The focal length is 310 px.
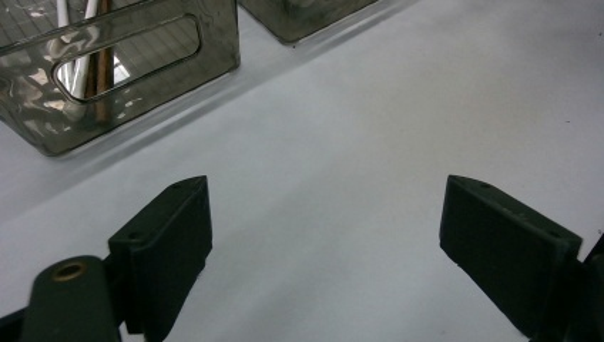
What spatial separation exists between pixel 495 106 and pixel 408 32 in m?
0.105

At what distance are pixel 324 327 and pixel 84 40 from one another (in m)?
0.194

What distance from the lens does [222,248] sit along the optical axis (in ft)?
0.598

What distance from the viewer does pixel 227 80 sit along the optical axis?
0.794 feet

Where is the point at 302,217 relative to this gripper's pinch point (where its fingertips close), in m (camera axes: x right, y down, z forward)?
(-0.009, 0.022, 0.083)

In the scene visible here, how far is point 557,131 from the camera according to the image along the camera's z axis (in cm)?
25.3

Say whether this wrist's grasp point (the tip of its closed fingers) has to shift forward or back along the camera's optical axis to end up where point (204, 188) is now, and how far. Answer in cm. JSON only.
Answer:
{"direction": "back", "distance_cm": 2.1}

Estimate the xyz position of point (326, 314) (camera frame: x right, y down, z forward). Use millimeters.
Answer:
(14, 79, 171)

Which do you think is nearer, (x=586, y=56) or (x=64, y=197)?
(x=64, y=197)

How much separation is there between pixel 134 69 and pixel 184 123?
0.211ft

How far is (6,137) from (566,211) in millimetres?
384

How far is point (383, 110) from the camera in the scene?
0.245m

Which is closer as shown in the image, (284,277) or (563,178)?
(284,277)

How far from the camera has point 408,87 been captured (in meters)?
0.259

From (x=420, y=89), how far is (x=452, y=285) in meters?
0.158

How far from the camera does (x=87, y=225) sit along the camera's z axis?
18.0 cm

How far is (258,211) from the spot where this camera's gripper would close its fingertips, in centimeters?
9.1

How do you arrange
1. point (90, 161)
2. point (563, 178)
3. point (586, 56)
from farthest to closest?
point (586, 56) > point (563, 178) > point (90, 161)

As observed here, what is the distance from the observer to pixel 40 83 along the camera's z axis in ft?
0.513

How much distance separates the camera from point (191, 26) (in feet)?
0.860

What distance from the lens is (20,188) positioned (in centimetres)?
18.6

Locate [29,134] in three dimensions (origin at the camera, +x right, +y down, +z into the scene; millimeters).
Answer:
(-154, -21, 173)

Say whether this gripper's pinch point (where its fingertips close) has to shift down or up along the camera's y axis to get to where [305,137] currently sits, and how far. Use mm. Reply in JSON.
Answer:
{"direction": "up", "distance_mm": 32}

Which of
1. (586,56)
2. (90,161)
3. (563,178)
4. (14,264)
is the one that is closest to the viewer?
(14,264)

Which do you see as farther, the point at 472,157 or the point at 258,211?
the point at 472,157

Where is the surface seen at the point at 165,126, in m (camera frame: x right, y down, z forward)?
(-0.096, -0.032, 0.217)

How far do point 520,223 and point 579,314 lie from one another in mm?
19
